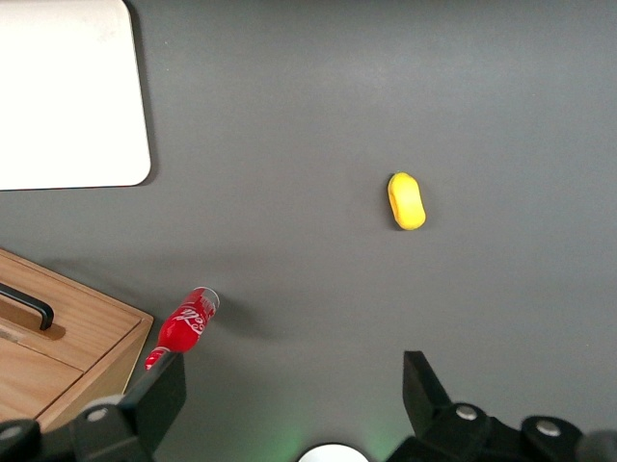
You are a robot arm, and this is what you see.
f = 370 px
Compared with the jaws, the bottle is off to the left.
